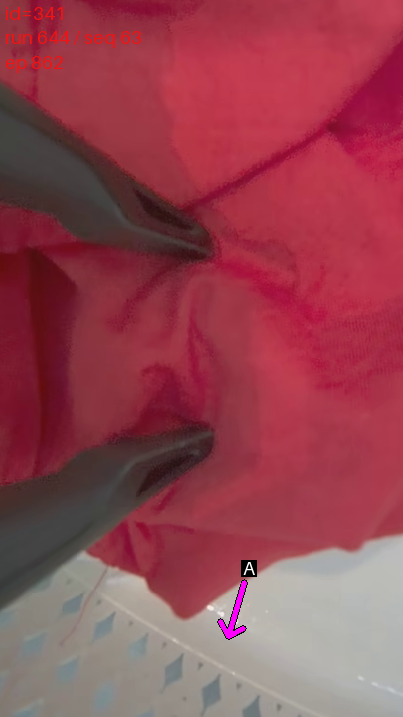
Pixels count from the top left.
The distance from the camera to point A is 12.9cm.
